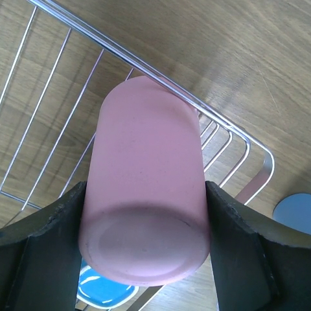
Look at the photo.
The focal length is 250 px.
The pink tumbler at x=146, y=175 and the rack at x=19, y=129: which of them is farther from the lens? Answer in JSON.
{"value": "rack"}
Where along the depth axis is the spot at x=143, y=271, counting from the camera? (Unit: mm) A rough figure will do. Answer in JSON.
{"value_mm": 117}
Judging from the image, how far is the rack at x=19, y=129 from the pink tumbler at x=146, y=175? (Unit: mm) A rough figure will do. Answer in JSON.
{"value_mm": 224}
